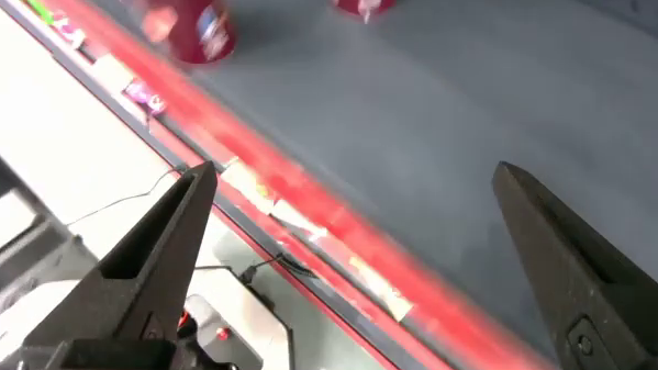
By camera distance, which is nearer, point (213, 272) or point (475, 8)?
point (475, 8)

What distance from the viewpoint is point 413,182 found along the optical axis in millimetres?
262

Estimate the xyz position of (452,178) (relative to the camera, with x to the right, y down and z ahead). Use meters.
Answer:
(0.090, -0.005, 0.264)

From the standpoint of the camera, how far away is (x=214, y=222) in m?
1.20

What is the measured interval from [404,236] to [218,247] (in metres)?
1.03

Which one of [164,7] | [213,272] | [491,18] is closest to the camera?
[164,7]

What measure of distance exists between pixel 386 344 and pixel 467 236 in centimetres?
85.1

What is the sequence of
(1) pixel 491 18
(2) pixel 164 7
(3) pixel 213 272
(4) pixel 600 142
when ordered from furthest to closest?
(3) pixel 213 272
(1) pixel 491 18
(4) pixel 600 142
(2) pixel 164 7

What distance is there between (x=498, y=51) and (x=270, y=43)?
0.20m

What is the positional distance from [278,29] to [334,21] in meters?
0.05

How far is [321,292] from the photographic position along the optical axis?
41.50 inches

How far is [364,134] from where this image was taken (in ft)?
0.92

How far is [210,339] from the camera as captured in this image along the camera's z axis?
903 mm

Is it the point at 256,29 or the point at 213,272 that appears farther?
the point at 213,272

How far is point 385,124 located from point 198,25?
0.517ft

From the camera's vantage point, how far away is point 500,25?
330 millimetres

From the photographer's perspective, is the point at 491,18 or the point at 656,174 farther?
the point at 491,18

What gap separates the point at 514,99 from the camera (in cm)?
29.6

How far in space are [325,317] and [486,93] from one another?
0.94m

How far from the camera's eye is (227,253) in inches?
45.80

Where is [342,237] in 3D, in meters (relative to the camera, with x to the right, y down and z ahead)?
(0.010, 0.038, 0.259)

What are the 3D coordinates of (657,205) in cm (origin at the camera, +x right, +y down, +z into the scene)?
(23.7, 1.5, 25.9)

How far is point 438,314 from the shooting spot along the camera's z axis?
0.790 feet
